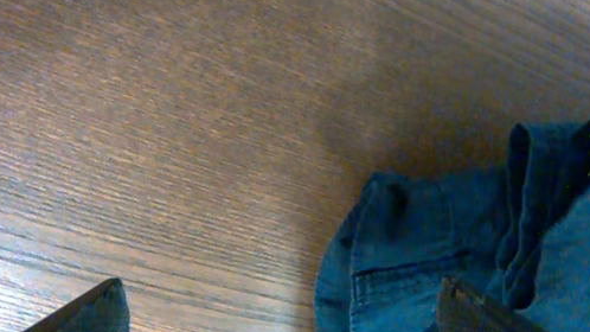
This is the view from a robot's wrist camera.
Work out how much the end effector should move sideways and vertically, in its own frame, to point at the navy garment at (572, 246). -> 11.4 cm right, 2.4 cm down
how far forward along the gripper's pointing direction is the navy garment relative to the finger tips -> About 5.0 cm
